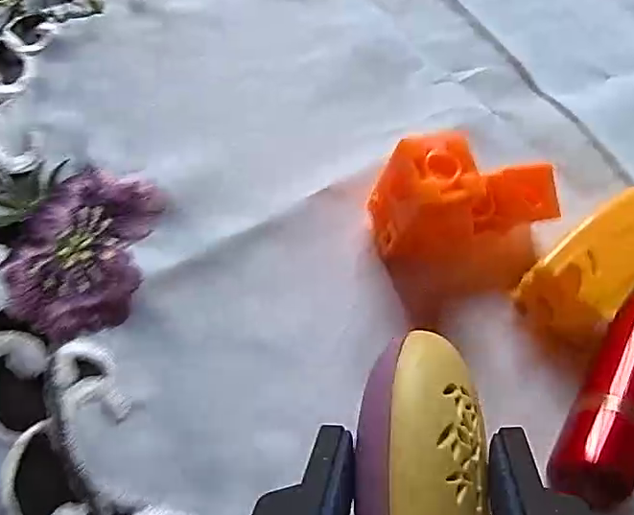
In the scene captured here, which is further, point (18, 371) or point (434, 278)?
point (434, 278)

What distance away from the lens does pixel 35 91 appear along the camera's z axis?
0.645 ft

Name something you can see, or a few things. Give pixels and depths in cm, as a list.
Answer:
- yellow oval case [434,509]: 10.2 cm
- red cylinder [621,394]: 13.5 cm
- white embroidered tablecloth [251,78]: 21.5 cm
- orange block [462,202]: 15.0 cm

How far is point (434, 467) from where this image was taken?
0.346 ft

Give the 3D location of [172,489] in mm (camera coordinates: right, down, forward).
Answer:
(-37, 55, 133)

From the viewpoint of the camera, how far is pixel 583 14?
28.8 centimetres

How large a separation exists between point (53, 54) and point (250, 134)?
9.3 cm

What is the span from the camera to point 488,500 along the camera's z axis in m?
0.109

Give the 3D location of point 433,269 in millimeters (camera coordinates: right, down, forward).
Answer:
(36, 4, 179)

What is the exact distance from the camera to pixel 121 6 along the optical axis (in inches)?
9.01

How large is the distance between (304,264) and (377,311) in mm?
26

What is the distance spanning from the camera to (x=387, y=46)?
0.237 meters

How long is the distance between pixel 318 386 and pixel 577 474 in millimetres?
71

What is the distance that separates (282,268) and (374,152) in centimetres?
5.8

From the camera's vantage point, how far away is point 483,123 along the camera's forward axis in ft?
0.725

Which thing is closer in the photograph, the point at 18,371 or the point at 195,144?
the point at 18,371

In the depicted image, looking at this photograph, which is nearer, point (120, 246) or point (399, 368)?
point (399, 368)

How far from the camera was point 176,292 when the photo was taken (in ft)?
0.535
